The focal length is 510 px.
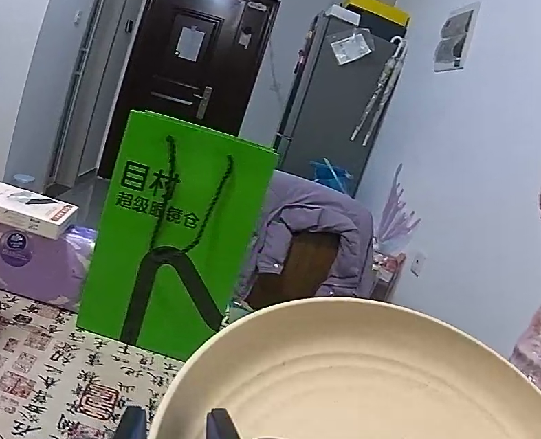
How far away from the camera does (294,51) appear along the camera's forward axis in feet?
15.75

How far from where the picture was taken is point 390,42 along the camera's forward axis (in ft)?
10.15

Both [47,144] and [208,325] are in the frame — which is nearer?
[208,325]

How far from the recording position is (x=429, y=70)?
8.538 ft

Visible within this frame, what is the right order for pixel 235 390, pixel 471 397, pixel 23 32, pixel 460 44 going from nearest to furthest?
1. pixel 235 390
2. pixel 471 397
3. pixel 460 44
4. pixel 23 32

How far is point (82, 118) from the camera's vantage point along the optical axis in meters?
4.02

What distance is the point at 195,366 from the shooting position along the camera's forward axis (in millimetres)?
163

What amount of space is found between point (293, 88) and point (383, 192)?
956 mm

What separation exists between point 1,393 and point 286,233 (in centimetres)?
94.5

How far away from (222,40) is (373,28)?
202.8 centimetres

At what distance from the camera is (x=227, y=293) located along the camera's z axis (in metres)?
0.60

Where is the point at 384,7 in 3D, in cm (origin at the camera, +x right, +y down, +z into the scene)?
(80.4, -143.2, 320.4)

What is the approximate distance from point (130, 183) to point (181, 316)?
0.557ft

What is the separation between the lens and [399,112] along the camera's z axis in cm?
292.1

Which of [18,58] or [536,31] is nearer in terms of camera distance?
[536,31]

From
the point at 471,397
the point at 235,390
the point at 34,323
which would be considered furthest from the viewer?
the point at 34,323

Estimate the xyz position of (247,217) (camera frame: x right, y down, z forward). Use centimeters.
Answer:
(-2.6, -0.2, 58.9)

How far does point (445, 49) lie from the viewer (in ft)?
7.69

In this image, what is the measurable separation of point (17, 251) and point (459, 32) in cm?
228.3

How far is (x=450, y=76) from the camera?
2.30 metres

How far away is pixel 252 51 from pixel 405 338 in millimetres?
4873

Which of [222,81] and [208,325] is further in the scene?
[222,81]

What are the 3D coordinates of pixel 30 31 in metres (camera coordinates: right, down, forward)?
(-1.240, -1.069, 2.443)
